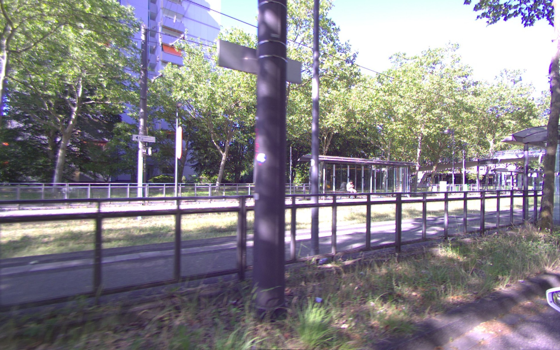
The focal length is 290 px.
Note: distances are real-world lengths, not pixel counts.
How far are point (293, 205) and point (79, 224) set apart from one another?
25.5ft

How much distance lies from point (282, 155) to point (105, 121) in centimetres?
3828

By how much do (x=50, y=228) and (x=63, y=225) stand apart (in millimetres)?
487

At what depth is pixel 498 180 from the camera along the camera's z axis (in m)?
31.0

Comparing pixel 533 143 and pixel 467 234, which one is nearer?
pixel 467 234

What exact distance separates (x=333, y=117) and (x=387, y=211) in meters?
16.2

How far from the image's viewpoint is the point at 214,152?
111ft

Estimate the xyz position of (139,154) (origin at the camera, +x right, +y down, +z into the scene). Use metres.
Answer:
(-15.58, -2.36, 31.32)

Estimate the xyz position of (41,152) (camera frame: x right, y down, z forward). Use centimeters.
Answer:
(-2225, -214, 2654)

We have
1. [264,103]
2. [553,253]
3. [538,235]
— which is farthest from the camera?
[538,235]

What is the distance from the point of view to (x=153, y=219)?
969cm

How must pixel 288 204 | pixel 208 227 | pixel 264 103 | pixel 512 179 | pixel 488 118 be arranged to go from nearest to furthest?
pixel 264 103 → pixel 288 204 → pixel 208 227 → pixel 488 118 → pixel 512 179

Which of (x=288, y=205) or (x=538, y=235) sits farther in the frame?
(x=538, y=235)

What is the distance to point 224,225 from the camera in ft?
27.8

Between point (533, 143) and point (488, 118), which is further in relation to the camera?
point (488, 118)

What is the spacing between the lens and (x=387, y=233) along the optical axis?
6.11 metres

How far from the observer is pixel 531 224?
22.1ft

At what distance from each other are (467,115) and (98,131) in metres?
40.4

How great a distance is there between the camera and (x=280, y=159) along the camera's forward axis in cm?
280

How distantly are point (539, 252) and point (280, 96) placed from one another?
5317 mm

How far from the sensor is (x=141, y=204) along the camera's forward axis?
12.1 meters

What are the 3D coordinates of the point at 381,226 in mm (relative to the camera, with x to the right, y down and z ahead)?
(2374, 1125, 6865)

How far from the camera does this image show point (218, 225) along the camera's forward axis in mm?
8428
